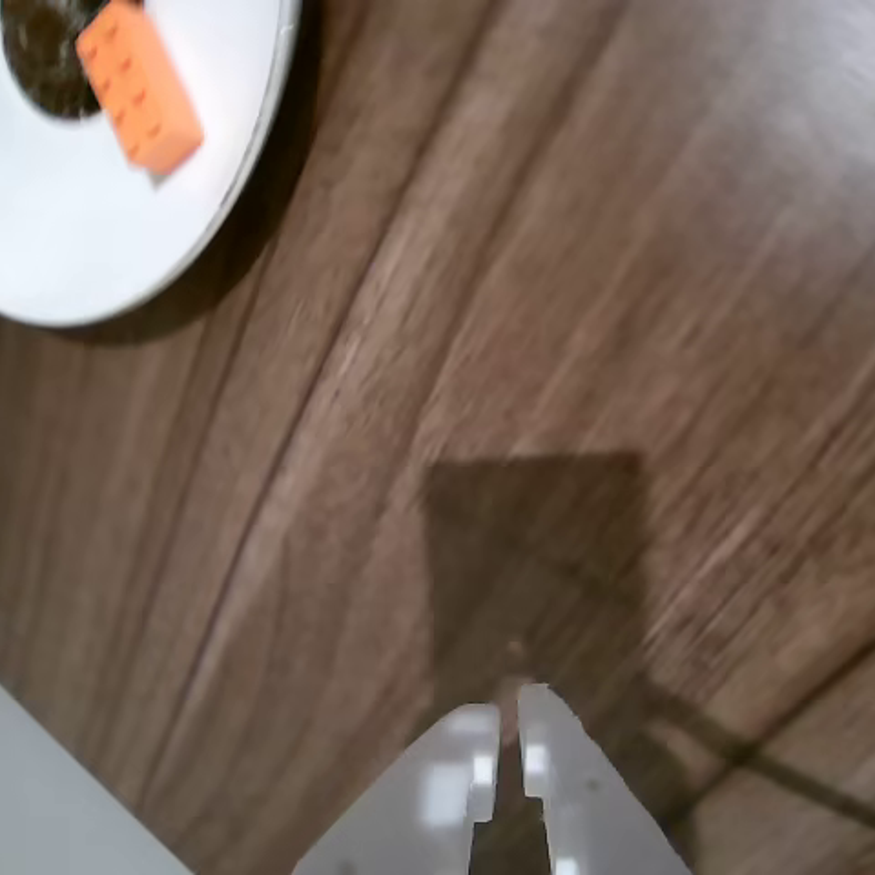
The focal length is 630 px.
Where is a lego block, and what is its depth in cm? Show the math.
Location: (137, 86)
Edge pixels: (101, 105), (174, 69)
Size in the image = √((174 - 101)² + (105 - 69)²) = 81 px
Real size ≈ 2.1 cm
Distance from the camera = focal length × real size / size in the image = 630 × 2.1 / 81 = 16.3 cm
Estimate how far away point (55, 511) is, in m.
0.24
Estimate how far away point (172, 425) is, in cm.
20.4
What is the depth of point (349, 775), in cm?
20.5
